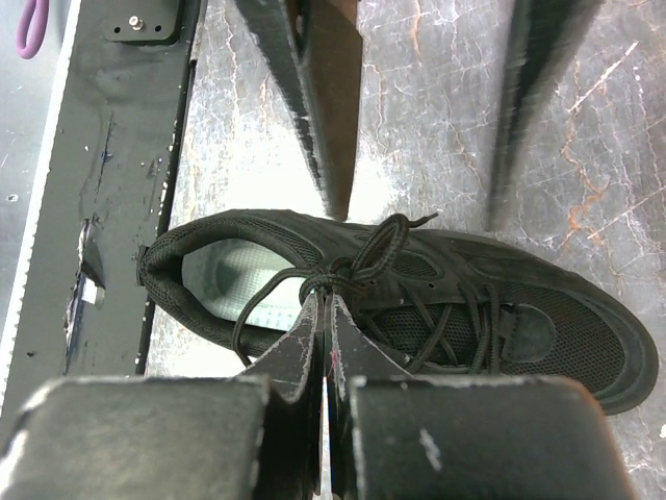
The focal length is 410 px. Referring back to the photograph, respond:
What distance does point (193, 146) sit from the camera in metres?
0.332

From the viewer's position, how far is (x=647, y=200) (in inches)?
10.36

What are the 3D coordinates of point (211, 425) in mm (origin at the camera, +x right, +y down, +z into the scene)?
(-10, 14, 32)

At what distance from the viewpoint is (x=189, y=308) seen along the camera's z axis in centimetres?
19.8

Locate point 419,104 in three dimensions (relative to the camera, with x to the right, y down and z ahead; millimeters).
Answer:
(66, -109, 302)

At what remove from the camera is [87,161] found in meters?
0.345

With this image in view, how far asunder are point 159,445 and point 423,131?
0.297 metres

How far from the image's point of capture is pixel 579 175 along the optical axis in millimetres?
273

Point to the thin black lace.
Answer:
[349,273]

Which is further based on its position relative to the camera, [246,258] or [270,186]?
[270,186]

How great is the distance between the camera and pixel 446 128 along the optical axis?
0.295 metres

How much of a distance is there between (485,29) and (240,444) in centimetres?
34.5

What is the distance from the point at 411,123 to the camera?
0.987 ft

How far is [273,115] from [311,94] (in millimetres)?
233

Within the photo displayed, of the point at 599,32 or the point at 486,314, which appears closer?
the point at 486,314

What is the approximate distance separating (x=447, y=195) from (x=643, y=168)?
12.7cm

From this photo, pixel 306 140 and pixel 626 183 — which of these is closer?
pixel 306 140

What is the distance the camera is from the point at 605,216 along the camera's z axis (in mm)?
267
